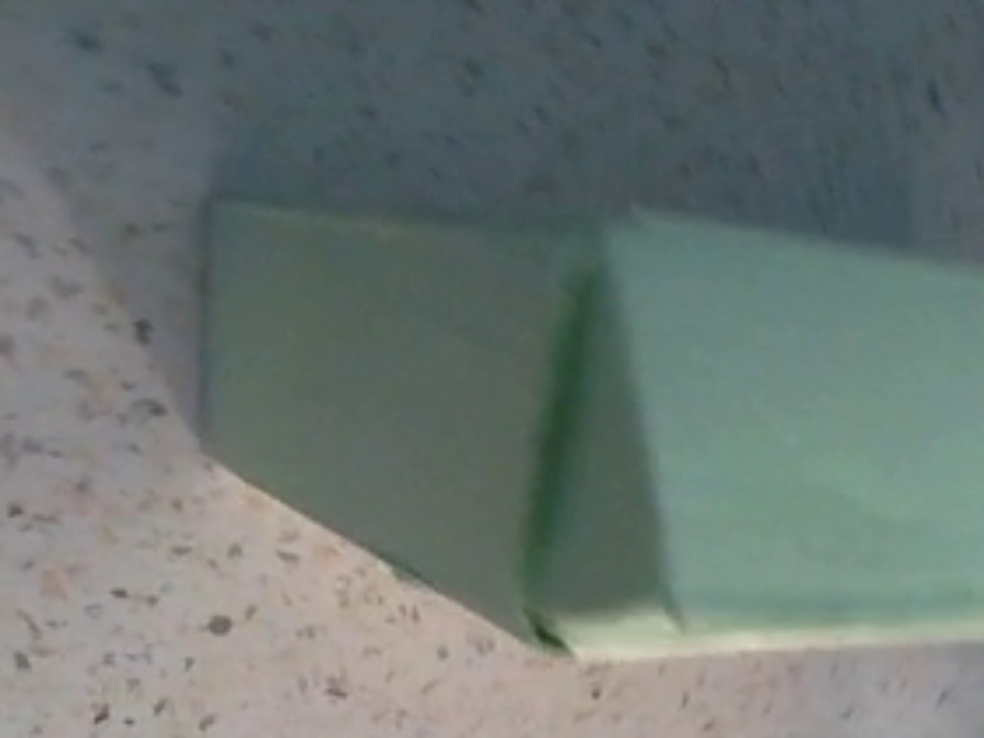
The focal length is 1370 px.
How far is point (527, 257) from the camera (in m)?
0.132
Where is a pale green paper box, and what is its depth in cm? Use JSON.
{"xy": [642, 438], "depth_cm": 12.1}
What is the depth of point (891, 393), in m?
0.140
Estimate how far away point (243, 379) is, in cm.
19.8
